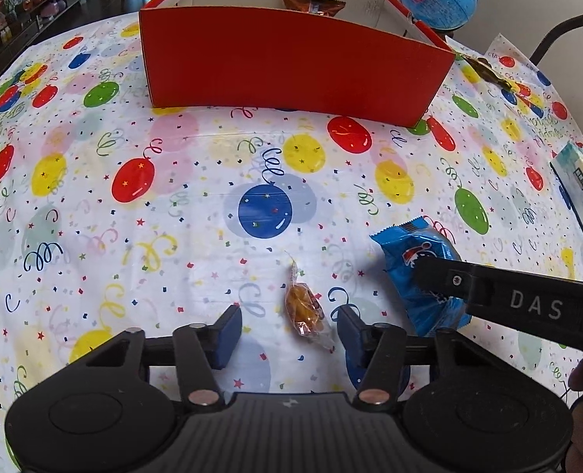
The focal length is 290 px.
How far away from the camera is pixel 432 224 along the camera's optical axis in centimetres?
23.4

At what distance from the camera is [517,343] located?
7.52 inches

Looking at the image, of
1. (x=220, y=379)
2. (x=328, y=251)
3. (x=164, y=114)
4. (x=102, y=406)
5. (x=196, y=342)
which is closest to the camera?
(x=102, y=406)

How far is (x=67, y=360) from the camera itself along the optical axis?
133 mm

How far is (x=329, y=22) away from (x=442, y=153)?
189 mm

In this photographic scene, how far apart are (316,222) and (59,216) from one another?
0.677 ft

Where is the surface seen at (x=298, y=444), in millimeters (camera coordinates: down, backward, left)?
(40, -45, -1)

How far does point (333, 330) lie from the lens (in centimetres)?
17.7

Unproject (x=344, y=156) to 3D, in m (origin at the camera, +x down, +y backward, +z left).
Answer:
(-0.071, -0.251, -0.048)

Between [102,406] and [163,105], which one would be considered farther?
[163,105]

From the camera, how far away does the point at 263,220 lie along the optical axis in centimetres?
20.6

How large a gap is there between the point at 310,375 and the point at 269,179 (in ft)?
0.478

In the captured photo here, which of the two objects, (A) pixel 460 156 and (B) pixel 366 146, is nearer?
(B) pixel 366 146

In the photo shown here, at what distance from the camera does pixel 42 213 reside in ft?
0.572

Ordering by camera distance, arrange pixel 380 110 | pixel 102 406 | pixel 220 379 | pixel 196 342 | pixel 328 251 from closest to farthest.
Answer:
pixel 102 406, pixel 196 342, pixel 220 379, pixel 328 251, pixel 380 110

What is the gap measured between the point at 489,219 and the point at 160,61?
0.351 m

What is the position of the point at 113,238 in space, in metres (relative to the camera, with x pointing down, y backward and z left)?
(0.001, -0.179, 0.126)

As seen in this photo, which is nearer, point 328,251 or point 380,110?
point 328,251

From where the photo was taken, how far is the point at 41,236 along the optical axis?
0.546 feet

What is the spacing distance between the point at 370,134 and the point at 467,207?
12.4cm

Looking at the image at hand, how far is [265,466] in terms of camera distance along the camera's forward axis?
39 millimetres

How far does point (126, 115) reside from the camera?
236 millimetres

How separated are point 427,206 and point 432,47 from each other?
147 mm
